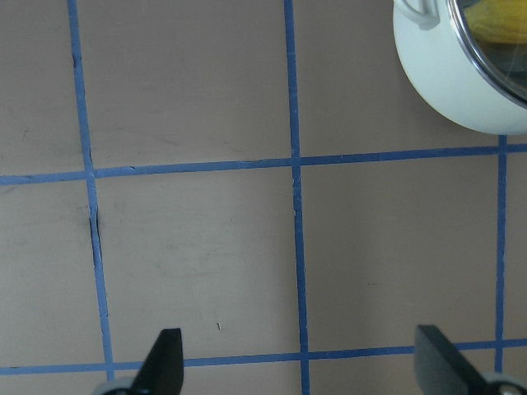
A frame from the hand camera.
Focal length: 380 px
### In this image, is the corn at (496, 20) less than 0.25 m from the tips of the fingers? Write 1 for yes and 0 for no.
0

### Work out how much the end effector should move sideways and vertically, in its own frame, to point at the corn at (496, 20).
0.195 m right; 0.197 m up

